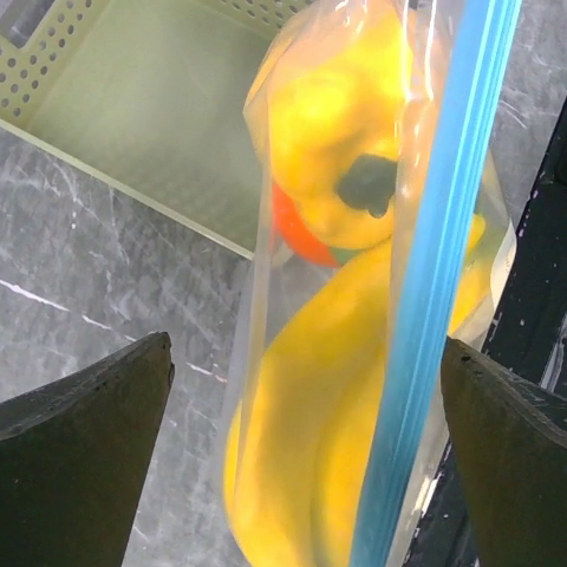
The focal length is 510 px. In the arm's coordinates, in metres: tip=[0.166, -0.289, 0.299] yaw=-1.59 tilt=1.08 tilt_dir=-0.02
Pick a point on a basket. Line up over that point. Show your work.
Basket: pixel (144, 131)
Spot straight below the gripper: (316, 373)
Error right in the picture ≈ -0.159 m
Error up in the picture ≈ 0.213 m
Picture right, in the arm's axes = (cos(yaw), sin(yaw)) = (cos(-1.59), sin(-1.59)) = (-0.019, -1.000)
Picture up, in the arm's axes = (-sin(yaw), cos(yaw)) = (1.000, -0.019)
Move = error right × picture right + error up × picture up = -0.159 × (-0.019, -1.000) + 0.213 × (1.000, -0.019) = (0.216, 0.155) m
New position = tip + move = (0.166, -0.289) + (0.216, 0.155) = (0.382, -0.134) m
Length of the move = √(0.216² + 0.155²) = 0.266 m
Lined up already (within 0.02 m)? 0.266 ≥ 0.02, so no
